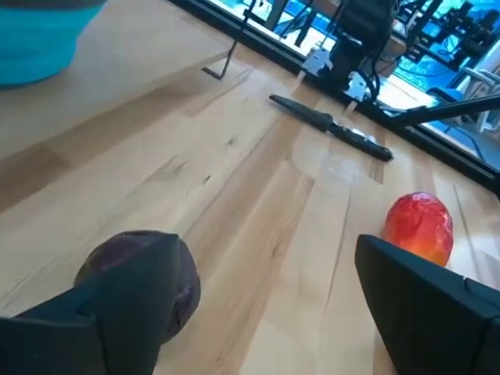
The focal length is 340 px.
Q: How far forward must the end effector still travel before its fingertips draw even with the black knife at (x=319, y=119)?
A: 402 millimeters
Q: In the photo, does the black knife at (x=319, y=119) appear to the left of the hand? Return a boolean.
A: false
